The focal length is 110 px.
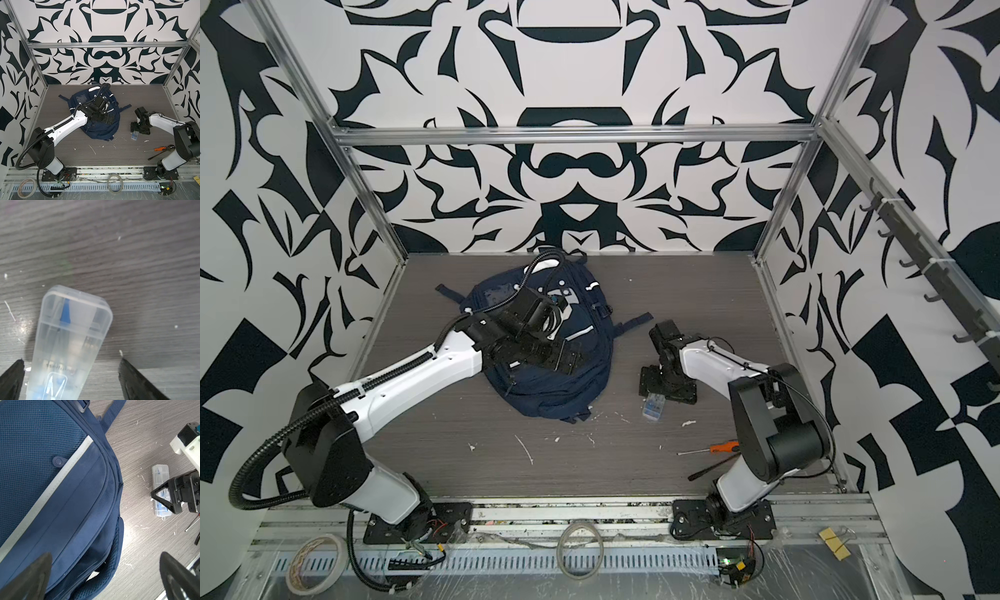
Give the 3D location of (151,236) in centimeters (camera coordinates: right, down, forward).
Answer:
(2.7, -3.2, 7.0)

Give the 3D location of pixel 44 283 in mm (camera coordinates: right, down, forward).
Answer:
(-37, -10, 69)

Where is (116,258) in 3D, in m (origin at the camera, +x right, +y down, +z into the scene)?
(0.009, -0.023, 0.071)

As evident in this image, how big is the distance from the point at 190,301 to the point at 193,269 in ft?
0.06

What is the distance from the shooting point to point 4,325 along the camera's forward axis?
0.245 feet

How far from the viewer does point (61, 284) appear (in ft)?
0.23

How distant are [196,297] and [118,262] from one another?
0.05 meters

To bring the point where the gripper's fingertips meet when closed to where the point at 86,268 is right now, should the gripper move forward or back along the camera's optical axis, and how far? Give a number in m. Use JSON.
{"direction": "back", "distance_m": 0.021}

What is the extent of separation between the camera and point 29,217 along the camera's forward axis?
5.5 cm

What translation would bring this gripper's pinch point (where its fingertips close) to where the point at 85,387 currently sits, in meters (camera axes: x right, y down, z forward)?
(0.009, 0.028, 0.016)

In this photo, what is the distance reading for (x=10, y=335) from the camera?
0.258ft

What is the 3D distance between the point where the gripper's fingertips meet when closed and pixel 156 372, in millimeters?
70

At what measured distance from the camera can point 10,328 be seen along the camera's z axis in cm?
7.6

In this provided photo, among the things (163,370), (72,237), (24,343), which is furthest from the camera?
(163,370)

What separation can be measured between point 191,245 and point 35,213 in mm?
87

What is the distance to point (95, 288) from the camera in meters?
0.07

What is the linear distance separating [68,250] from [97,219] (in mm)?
21

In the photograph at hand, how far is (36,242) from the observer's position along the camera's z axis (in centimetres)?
6.0

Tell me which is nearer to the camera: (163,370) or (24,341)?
(24,341)

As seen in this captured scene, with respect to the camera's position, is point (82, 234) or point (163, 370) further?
point (163, 370)

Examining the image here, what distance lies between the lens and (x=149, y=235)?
0.07m

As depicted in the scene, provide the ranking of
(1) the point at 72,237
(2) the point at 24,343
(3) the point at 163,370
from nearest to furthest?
(1) the point at 72,237 < (2) the point at 24,343 < (3) the point at 163,370

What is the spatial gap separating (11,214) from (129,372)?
118 mm

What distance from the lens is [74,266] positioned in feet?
0.22

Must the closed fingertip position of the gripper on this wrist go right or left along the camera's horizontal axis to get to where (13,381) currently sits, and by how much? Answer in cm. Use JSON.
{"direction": "left", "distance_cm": 3.1}
